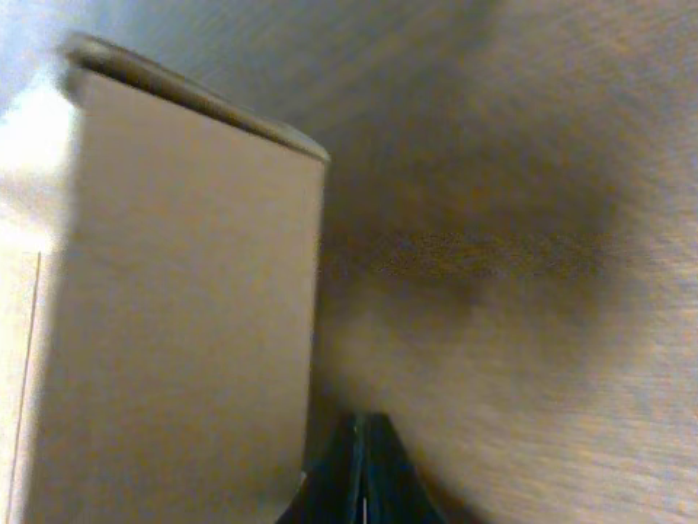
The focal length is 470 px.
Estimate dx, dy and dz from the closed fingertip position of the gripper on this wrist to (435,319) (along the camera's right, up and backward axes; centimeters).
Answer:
(2.1, 1.8, -3.6)

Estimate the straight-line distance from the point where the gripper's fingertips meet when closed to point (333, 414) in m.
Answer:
0.090

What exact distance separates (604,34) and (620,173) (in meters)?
0.025

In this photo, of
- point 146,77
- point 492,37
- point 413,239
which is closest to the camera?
point 146,77

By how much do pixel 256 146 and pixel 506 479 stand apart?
0.373 ft

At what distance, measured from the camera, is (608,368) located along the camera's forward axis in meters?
0.101

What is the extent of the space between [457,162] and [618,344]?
0.176 feet

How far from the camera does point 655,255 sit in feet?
0.288

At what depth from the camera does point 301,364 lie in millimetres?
87

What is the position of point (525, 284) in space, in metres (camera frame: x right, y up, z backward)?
(0.041, -0.005, -0.109)

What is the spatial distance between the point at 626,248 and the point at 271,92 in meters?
0.110

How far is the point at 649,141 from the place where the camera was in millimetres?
83

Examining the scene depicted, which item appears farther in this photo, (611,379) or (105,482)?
(611,379)

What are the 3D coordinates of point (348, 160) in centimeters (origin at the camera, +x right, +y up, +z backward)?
(0.0, 2.9, -13.5)

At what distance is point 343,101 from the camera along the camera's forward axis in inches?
5.09

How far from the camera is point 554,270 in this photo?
10.3 centimetres

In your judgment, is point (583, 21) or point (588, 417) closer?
point (583, 21)

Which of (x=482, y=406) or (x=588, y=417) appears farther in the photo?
(x=482, y=406)

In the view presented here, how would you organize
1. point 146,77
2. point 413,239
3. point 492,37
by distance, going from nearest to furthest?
1. point 146,77
2. point 492,37
3. point 413,239

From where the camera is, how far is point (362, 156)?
131 millimetres

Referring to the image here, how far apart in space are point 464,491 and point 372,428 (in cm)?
8.2

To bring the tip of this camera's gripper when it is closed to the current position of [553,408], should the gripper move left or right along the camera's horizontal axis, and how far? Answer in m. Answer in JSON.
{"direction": "right", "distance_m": 0.047}

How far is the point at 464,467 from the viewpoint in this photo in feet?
0.464

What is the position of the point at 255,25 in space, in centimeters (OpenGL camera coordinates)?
(-2.9, 7.2, -14.4)

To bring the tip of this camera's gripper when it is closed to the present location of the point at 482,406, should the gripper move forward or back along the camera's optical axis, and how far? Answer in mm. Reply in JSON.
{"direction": "forward", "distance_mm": 35}

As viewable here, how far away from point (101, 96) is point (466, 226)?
82mm

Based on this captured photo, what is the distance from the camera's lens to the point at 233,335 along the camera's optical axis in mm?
78
